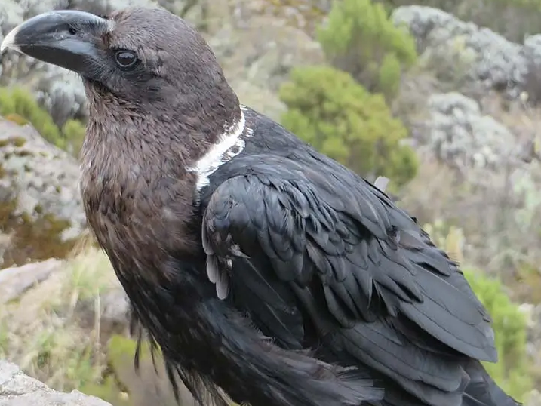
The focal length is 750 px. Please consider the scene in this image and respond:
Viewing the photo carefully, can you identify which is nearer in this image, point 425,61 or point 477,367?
point 477,367

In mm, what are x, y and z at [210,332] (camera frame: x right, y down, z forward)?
(-176, 379, 2199)

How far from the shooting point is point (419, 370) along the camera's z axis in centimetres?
240

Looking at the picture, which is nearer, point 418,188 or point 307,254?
point 307,254

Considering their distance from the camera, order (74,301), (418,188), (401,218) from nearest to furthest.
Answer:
(401,218) → (74,301) → (418,188)

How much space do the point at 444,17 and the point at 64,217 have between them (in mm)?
6626

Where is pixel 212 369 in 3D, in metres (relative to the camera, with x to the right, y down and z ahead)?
(-0.18, 0.51, 2.30)

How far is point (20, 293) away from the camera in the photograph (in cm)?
435

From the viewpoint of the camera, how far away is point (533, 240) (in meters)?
7.20

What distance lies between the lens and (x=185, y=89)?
2337 millimetres

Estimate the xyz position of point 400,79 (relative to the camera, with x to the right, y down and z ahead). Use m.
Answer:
(1.47, -1.40, 8.56)

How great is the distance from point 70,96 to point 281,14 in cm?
405

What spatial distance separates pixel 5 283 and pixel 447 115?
5779 mm

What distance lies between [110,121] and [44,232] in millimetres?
2566

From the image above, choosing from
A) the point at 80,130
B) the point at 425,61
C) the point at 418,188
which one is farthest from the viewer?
the point at 425,61

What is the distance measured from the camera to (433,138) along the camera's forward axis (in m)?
8.26

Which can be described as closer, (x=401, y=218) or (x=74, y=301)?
(x=401, y=218)

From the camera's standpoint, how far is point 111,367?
4097mm

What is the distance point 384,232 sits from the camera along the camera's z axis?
2.45 metres

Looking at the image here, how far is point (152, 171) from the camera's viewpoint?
2.26 metres

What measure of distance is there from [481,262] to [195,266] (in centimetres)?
530

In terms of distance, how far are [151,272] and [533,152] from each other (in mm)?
7407

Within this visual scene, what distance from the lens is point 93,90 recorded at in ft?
7.86
